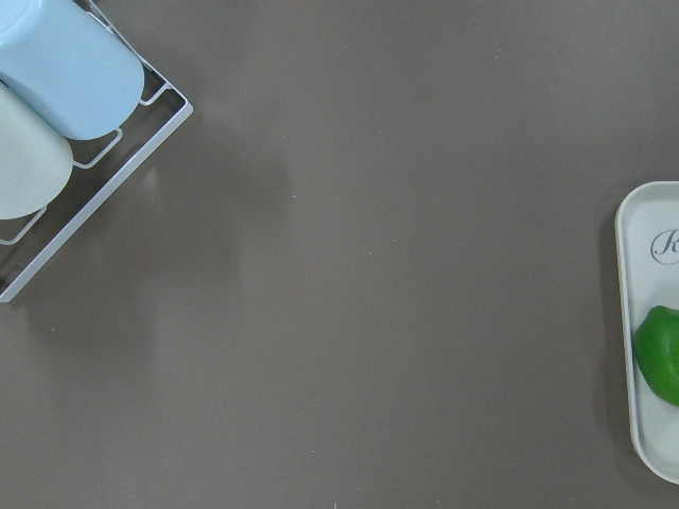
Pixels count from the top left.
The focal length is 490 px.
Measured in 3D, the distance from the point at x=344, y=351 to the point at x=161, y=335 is 14 cm.
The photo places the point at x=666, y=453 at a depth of 35 cm.
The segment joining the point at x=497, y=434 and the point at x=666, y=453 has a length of 12 cm.
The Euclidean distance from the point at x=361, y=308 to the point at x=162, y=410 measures 17 cm.
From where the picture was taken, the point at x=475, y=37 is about 41 cm away.
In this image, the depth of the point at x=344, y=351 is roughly 38 cm.
